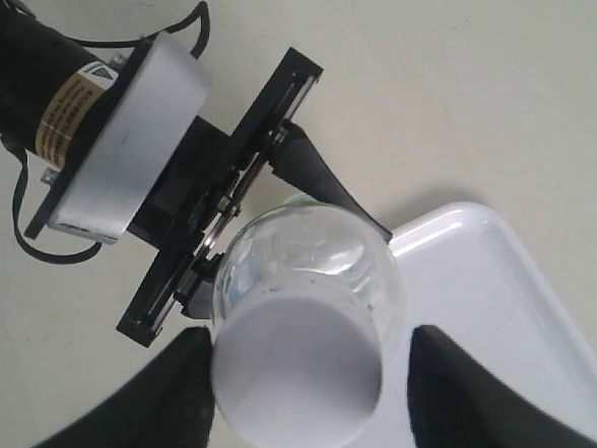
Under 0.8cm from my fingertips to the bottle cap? Nope
